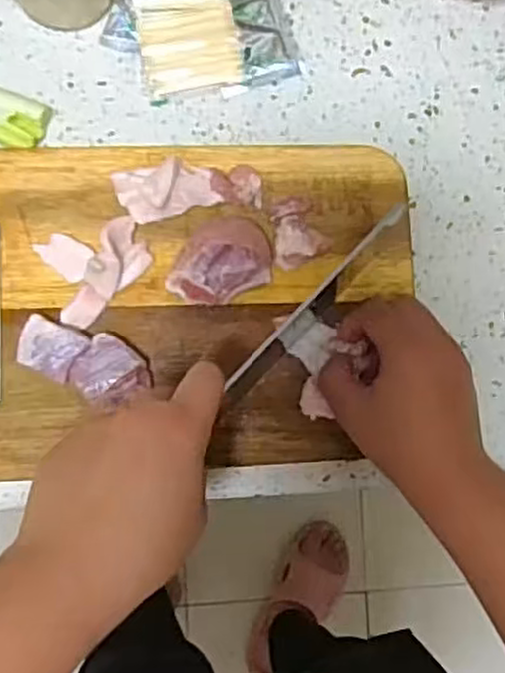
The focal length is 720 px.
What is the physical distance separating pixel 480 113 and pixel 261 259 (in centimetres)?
19.5

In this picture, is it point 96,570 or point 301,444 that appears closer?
point 96,570

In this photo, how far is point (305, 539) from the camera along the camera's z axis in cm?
119.3

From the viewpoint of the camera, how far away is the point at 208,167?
1.508ft

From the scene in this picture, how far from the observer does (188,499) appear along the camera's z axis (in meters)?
0.320

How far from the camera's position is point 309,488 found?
46.3 centimetres

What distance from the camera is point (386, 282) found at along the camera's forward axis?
1.510 feet

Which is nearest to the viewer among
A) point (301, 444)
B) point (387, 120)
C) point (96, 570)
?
point (96, 570)

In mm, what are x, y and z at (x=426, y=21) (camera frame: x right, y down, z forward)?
(122, -221, 500)

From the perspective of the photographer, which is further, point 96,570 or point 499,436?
point 499,436

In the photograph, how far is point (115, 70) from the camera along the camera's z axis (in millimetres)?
492

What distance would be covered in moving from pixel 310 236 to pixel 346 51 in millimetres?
147

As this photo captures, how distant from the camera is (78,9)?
1.523ft

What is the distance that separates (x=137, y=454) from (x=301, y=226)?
19.3cm

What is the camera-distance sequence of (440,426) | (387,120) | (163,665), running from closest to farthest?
(440,426) < (387,120) < (163,665)

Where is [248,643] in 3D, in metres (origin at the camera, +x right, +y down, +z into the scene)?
(-0.006, 0.498, 1.175)

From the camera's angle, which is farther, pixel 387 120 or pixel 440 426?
pixel 387 120

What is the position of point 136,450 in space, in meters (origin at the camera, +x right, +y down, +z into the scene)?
(-0.050, 0.050, 0.321)

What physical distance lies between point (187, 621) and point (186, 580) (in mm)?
64

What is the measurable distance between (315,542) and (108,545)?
94.6 cm

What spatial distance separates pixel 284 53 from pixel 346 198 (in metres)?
0.114

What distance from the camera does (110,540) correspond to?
0.302 meters

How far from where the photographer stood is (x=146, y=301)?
45.3 cm
